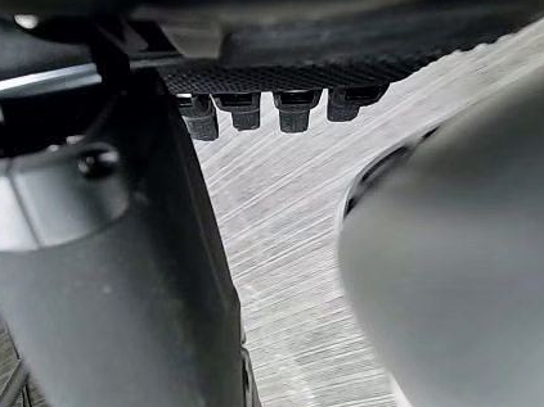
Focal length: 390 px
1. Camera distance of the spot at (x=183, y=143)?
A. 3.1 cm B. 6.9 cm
B. 6.9 cm
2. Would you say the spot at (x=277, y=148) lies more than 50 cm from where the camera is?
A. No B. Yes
B. Yes
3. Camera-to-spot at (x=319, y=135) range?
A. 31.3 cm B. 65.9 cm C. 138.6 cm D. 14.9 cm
B. 65.9 cm
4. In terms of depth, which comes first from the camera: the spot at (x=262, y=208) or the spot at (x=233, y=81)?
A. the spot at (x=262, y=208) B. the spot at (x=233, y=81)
B. the spot at (x=233, y=81)
